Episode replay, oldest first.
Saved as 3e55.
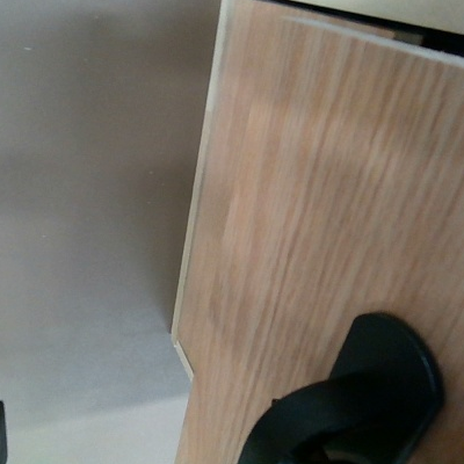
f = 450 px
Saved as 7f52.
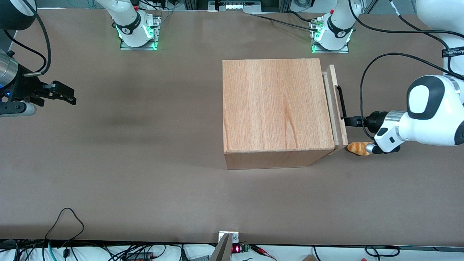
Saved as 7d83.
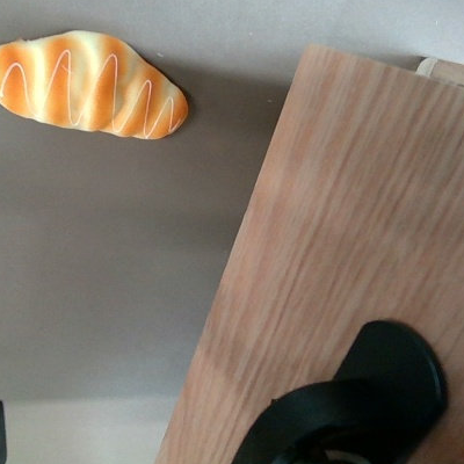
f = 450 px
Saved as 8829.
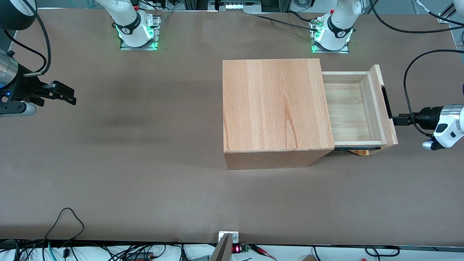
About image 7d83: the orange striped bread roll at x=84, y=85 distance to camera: 27.5 cm.
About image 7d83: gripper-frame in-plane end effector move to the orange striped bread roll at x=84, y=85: 3.9 cm left, 12.8 cm up.
